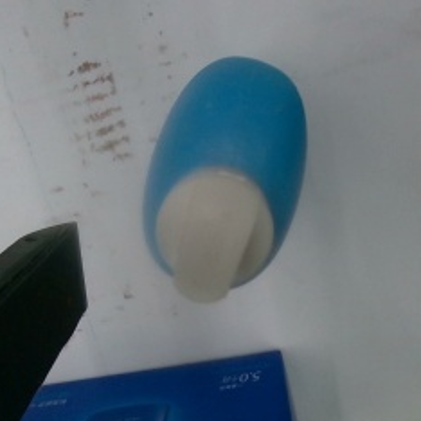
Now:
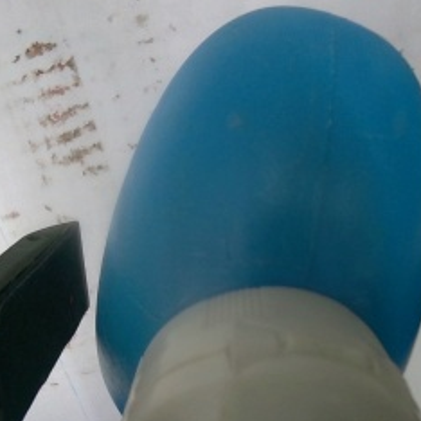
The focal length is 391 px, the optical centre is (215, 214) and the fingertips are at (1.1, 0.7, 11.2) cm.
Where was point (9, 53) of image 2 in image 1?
[66, 68]
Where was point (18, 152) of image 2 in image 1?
[66, 141]
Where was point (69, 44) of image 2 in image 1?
[110, 63]
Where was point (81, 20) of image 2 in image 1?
[120, 47]
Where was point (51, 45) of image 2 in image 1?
[96, 64]
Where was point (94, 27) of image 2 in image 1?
[128, 53]
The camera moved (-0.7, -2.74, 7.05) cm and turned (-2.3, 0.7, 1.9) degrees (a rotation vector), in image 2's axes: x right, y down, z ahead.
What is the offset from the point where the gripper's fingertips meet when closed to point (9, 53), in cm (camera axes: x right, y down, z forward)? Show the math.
Same point in image 1: (66, 68)
Lens distortion: small
Without the rotation = (66, 68) rotated by (2.3, -0.7, -1.9) degrees = (53, 54)
Disparity in x = 53 - 9 = 44 px
Pixels from centre = 53 - 215 = -162 px
Depth = (focal length × move right - pixels from centre × move ahead) / disparity = (391 × (-0.7) - (-162) × 7.05) / 44 = (-273.7 - (-1142.1)) / 44 = 868.4 / 44 = 19.7 cm
Right of the camera = (x - centre x) × depth / focal length = (9 - 215) × 19.7 / 391 = -10.4 cm
Down from the camera = (y - centre y) × depth / focal length = (53 - 214) × 19.7 / 391 = -8.1 cm
Offset = (right, down, depth) - fingertips = (-10.4, -8.1, 19.7) - (1.1, 0.7, 11.2) = (-11.5, -8.8, 8.5) cm
Between the fingers? no
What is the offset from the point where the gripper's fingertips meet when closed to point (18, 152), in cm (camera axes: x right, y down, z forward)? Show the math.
Same point in image 1: (66, 141)
Lens distortion: small
Without the rotation = (66, 141) rotated by (2.3, -0.7, -1.9) degrees = (57, 129)
Disparity in x = 57 - 18 = 39 px
Pixels from centre = 57 - 215 = -158 px
Depth = (focal length × move right - pixels from centre × move ahead) / disparity = (391 × (-0.7) - (-158) × 7.05) / 39 = (-273.7 - (-1113.9)) / 39 = 840.2 / 39 = 21.5 cm
Right of the camera = (x - centre x) × depth / focal length = (18 - 215) × 21.5 / 391 = -10.8 cm
Down from the camera = (y - centre y) × depth / focal length = (152 - 214) × 21.5 / 391 = -3.4 cm
Offset = (right, down, depth) - fingertips = (-10.8, -3.4, 21.5) - (1.1, 0.7, 11.2) = (-11.9, -4.1, 10.3) cm
Between the fingers? no
